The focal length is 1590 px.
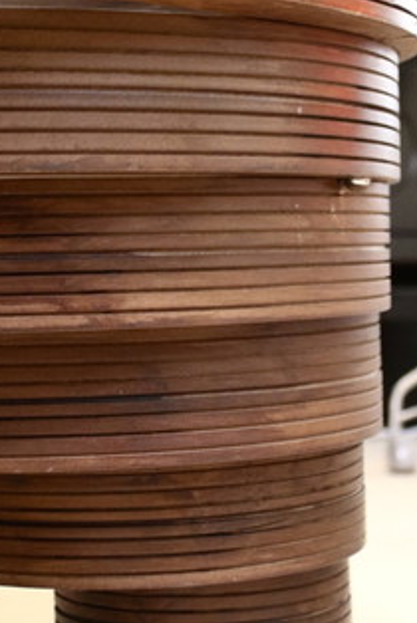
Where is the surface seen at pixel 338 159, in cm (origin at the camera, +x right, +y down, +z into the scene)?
(8, -10, 102)

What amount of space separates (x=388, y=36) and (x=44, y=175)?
0.98 ft

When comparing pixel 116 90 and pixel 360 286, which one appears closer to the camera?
pixel 116 90

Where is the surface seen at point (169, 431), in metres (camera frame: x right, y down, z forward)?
(-0.02, 0.08, 1.01)

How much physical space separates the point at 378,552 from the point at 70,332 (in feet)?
4.23

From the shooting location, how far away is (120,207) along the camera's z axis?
0.94 meters

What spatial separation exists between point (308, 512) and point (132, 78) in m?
0.37

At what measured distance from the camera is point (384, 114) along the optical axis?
1.09 metres

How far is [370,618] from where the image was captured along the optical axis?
5.71ft

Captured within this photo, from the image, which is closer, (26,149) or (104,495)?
(26,149)

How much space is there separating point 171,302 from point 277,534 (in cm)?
22

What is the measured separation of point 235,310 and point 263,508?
176mm

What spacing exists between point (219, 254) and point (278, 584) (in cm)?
28

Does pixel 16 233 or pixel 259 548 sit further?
pixel 259 548

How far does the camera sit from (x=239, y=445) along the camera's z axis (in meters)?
1.03

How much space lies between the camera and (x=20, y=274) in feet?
3.00

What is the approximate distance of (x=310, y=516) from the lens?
1.12 meters

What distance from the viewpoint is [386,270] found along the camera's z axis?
3.71 feet

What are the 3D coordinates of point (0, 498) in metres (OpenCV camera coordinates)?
(-0.14, 0.12, 1.07)

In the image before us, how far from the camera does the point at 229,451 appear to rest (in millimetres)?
1026

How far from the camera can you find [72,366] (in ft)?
3.25
